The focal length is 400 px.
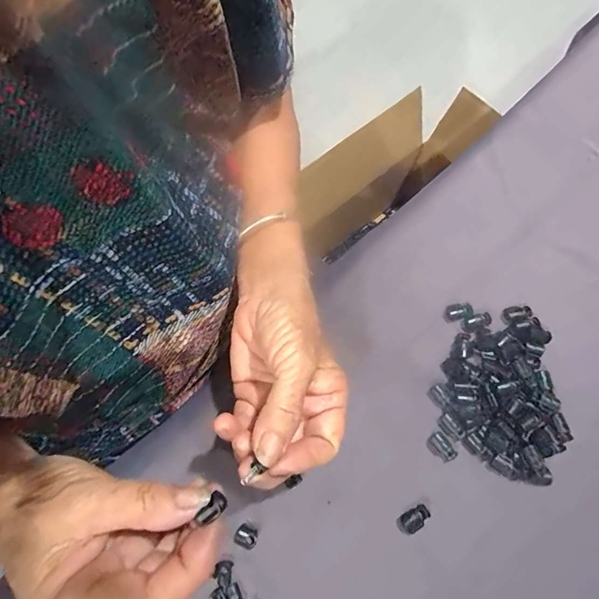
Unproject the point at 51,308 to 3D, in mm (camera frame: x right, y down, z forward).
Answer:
(-137, 5, 222)

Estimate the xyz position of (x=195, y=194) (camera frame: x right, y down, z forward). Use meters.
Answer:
(-0.064, -0.065, 0.247)

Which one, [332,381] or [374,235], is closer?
[332,381]

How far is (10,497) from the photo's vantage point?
0.189 meters

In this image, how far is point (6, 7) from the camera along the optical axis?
139 mm

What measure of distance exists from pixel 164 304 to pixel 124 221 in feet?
0.240

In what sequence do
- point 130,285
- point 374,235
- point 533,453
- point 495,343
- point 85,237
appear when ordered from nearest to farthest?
point 85,237 < point 130,285 < point 533,453 < point 495,343 < point 374,235

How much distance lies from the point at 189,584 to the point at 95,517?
0.168ft

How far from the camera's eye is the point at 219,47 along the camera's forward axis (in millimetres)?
218

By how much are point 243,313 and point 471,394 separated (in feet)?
0.607

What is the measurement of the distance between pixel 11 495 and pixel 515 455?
1.011 ft

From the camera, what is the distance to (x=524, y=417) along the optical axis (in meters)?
0.298

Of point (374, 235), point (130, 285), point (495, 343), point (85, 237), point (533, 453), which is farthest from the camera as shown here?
point (374, 235)

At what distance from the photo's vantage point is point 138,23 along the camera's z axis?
0.598ft

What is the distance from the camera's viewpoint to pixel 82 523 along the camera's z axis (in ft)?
0.587

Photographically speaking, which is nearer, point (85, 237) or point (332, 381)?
point (85, 237)

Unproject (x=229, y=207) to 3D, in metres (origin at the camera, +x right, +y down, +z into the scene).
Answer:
(-0.047, -0.061, 0.268)

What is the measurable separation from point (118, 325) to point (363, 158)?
580 mm

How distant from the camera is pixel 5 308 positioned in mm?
192

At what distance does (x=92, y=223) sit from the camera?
7.90 inches

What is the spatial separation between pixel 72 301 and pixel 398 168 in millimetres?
724

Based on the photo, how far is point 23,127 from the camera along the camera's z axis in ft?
0.514
